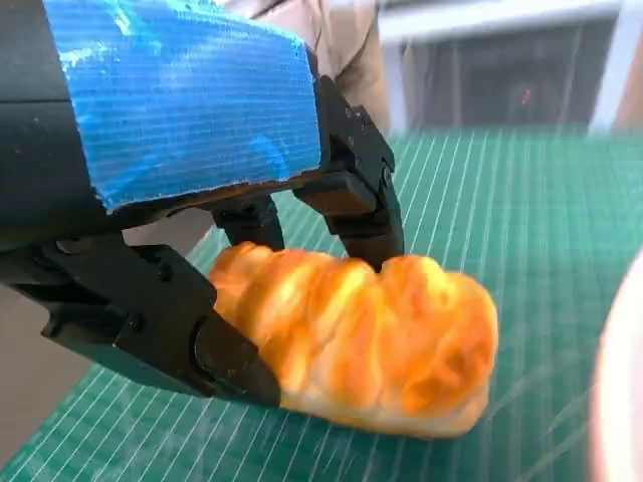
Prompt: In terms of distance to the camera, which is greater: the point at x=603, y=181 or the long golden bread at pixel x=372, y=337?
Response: Out of the point at x=603, y=181 and the long golden bread at pixel x=372, y=337, the one further from the camera is the point at x=603, y=181.

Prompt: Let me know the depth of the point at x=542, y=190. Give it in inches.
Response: From the lens, the point at x=542, y=190 is about 9.5 in away.

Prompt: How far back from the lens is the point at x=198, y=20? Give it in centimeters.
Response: Relative to the camera, the point at x=198, y=20 sits at a depth of 6.1 cm.

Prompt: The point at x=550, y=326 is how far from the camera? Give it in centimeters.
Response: In this image, the depth of the point at x=550, y=326 is roughly 17.0 cm.

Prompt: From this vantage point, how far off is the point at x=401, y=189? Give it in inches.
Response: The depth of the point at x=401, y=189 is 10.8 in.

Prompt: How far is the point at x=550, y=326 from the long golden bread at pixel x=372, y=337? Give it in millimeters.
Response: A string stretched from the point at x=550, y=326 to the long golden bread at pixel x=372, y=337 would measure 100 mm.

